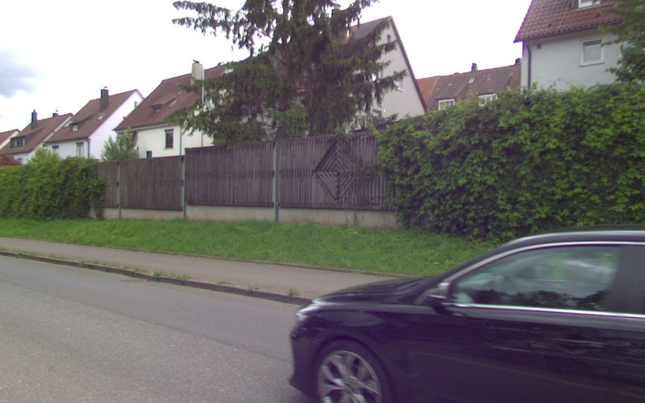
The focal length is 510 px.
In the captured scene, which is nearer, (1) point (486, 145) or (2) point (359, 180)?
(1) point (486, 145)

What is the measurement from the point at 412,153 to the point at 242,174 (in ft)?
21.9

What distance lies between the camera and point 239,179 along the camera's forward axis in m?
16.9

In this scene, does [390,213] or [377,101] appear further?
[377,101]

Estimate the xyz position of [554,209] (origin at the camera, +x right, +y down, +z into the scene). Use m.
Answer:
(4.49, 0.15, 9.92)

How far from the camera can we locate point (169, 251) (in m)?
15.5

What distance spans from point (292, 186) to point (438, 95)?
4516cm

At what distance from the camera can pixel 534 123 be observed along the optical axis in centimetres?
999

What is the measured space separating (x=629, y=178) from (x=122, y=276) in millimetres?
10710

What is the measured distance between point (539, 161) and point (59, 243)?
18.2m

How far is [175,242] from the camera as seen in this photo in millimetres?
16236

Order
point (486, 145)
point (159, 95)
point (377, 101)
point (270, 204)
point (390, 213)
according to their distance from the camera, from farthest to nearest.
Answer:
point (159, 95) → point (377, 101) → point (270, 204) → point (390, 213) → point (486, 145)

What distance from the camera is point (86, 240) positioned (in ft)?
63.5

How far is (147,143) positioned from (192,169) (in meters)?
24.7

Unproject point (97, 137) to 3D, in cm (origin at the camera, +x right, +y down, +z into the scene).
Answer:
(-2150, -592, 4832)

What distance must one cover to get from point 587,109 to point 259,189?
9.88 m

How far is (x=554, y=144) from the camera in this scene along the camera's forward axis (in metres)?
9.45

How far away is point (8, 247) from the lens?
20077mm

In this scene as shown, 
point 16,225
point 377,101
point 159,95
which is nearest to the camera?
point 377,101

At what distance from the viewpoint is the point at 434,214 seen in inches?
480

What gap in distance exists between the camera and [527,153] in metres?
10.1

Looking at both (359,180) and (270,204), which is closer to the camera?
(359,180)

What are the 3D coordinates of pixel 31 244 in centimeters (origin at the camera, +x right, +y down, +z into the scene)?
(-1259, 180, 2185)
